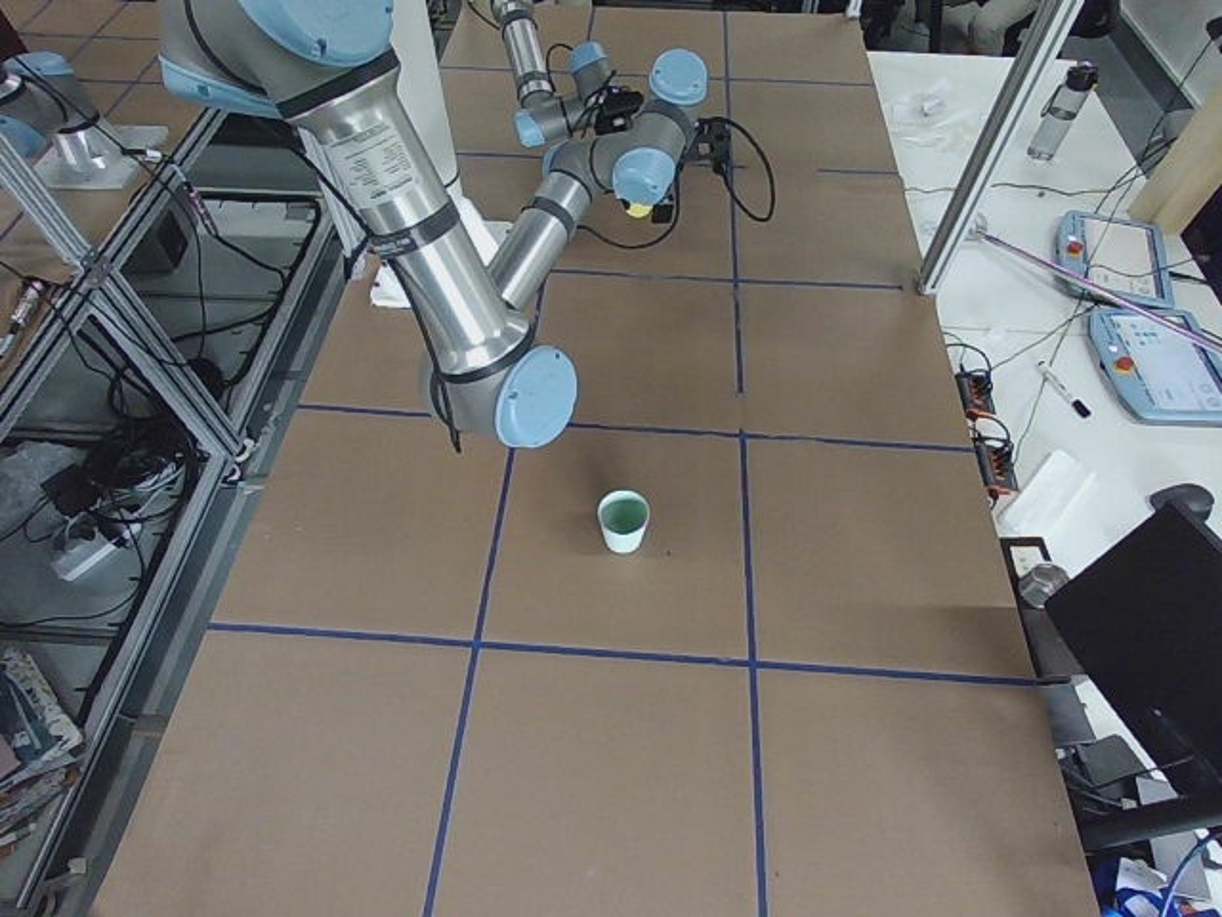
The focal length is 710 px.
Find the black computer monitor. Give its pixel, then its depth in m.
(1156, 600), 0.806 m
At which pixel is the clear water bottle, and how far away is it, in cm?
(1058, 111), 182.5 cm
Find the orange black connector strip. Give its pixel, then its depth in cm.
(997, 459), 128.4 cm
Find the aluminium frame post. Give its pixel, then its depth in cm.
(1045, 29), 101.8 cm
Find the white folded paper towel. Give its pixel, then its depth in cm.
(1060, 484), 128.1 cm
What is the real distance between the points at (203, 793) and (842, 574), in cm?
93.6
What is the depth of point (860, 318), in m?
1.403
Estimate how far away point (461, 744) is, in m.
0.945
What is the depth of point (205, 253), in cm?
261.1
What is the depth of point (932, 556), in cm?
110.3
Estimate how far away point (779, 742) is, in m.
0.946
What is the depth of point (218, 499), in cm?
209.7
